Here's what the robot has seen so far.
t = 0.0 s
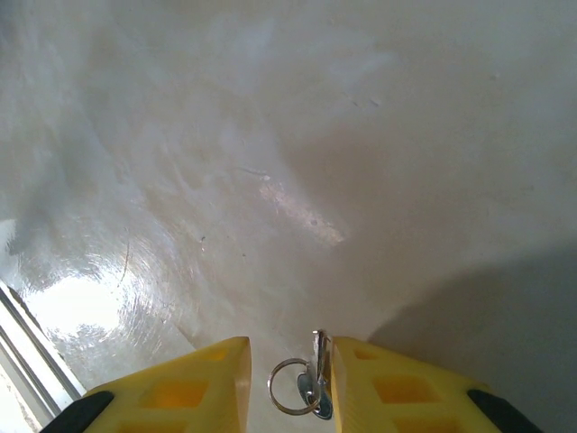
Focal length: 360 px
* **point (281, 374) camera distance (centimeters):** 10.6
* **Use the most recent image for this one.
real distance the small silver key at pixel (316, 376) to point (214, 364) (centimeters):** 3.6
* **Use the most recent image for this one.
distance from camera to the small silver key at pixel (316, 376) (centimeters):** 9.9
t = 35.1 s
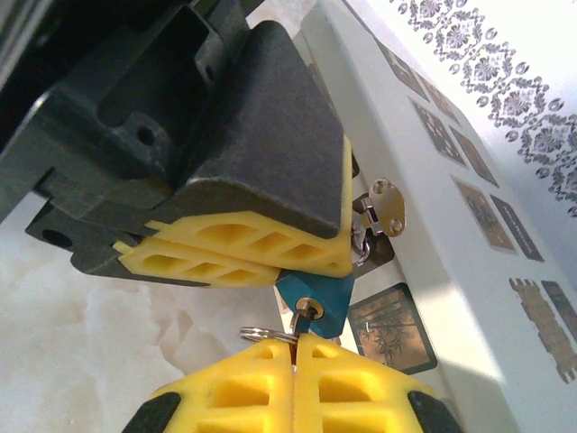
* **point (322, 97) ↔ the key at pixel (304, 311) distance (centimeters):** 5.7
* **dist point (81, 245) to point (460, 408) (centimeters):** 11.0
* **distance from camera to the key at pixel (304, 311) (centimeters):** 9.9
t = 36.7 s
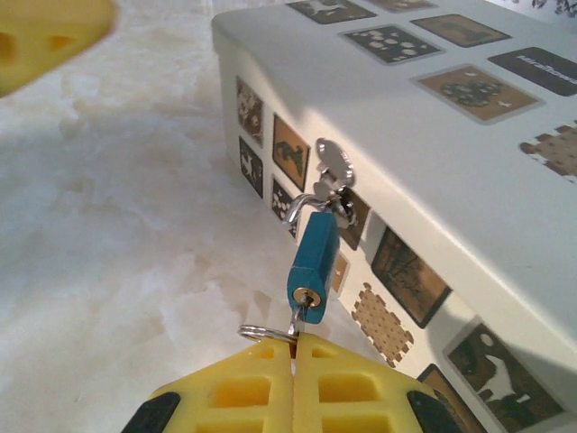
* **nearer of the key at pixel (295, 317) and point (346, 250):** key at pixel (295, 317)
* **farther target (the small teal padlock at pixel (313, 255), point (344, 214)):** point (344, 214)
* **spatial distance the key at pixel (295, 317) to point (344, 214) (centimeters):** 4.9
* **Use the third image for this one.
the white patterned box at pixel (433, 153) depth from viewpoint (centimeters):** 10.8
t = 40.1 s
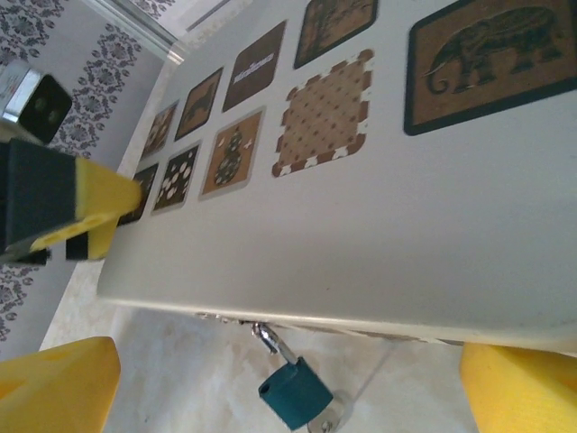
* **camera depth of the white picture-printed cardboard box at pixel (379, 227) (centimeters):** 8.7
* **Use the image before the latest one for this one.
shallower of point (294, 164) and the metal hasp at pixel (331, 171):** metal hasp at pixel (331, 171)
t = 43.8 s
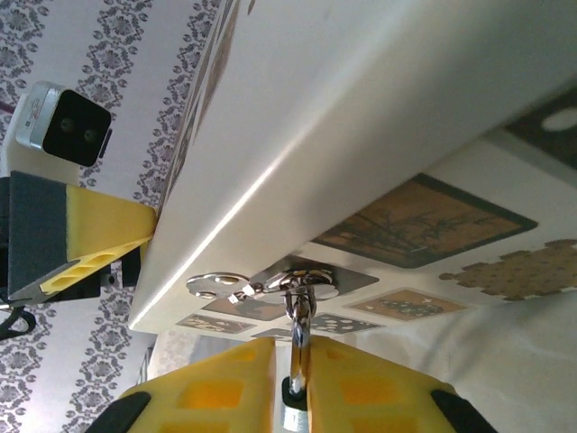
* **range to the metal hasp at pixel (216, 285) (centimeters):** 9.1
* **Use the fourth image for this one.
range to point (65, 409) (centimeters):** 7.3
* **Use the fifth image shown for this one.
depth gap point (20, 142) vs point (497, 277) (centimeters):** 13.0
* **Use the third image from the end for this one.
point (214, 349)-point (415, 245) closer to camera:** point (415, 245)
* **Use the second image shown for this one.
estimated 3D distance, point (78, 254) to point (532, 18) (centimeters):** 53.5
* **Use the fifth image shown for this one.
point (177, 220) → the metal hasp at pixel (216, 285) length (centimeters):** 2.8
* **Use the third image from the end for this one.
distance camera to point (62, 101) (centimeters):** 27.0
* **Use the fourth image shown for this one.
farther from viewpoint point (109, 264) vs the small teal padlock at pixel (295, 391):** point (109, 264)
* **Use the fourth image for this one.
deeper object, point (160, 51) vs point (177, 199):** point (160, 51)
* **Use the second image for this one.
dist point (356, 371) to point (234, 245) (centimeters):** 3.6
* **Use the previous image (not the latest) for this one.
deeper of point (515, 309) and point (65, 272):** point (65, 272)
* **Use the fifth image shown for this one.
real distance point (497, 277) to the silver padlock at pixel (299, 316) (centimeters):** 4.6
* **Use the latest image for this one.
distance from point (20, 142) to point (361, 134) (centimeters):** 24.1
